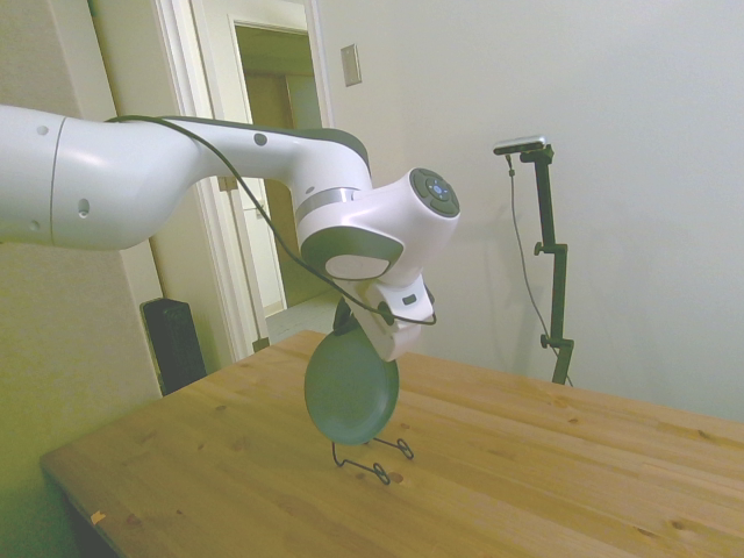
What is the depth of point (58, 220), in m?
0.348
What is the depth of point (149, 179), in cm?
37.5
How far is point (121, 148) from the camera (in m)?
0.368
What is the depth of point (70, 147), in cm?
34.4
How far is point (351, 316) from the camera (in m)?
0.688
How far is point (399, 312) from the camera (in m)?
0.570
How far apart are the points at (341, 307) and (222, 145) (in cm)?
31.8
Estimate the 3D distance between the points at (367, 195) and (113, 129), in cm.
23.4
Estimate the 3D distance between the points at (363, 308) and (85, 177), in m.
0.379
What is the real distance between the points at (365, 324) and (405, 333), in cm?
7.6
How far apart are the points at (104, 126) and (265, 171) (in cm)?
17.3
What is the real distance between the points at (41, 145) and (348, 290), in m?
0.402
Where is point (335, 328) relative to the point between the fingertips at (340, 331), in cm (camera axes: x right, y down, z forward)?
-0.6, -0.7, -1.5
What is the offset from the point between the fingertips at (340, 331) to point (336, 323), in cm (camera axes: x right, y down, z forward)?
-0.4, -1.6, -2.3
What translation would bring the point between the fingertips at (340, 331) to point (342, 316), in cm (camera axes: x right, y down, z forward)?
0.7, -2.9, -4.4
